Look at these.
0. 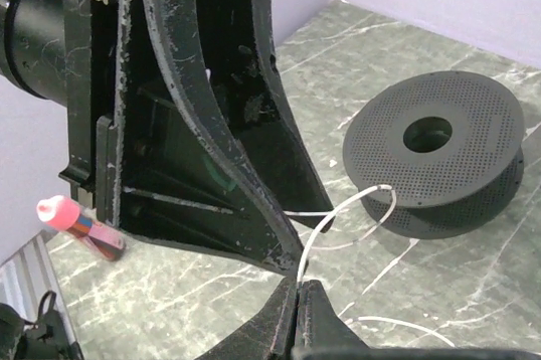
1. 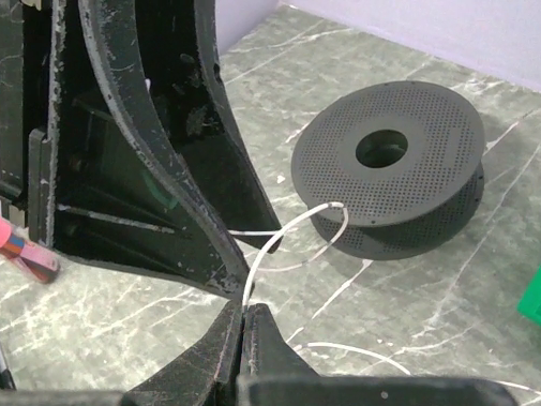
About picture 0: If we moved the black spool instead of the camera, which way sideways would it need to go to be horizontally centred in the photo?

left

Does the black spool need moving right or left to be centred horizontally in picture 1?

left

